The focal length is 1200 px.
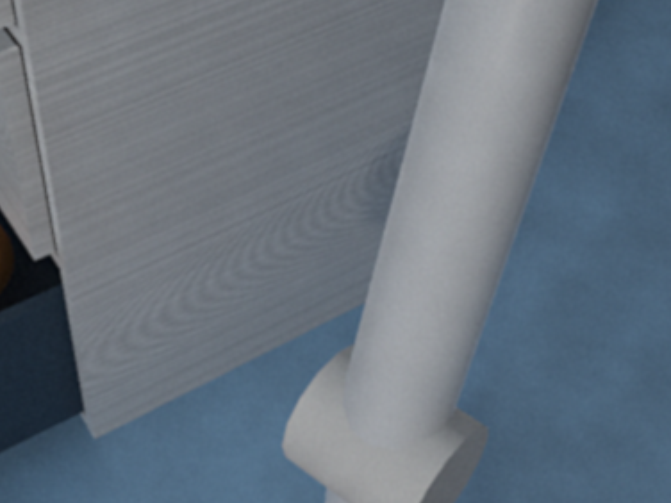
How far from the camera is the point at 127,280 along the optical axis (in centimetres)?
65.4

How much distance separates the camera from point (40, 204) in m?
0.59

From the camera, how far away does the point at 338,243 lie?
0.76 metres

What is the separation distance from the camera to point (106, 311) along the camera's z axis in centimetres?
66.0

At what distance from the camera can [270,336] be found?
780 mm

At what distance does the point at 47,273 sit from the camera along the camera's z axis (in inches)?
31.80

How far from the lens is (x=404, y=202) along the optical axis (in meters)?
0.43

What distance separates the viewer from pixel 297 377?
2.558 feet

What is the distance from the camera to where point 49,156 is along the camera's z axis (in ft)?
1.82
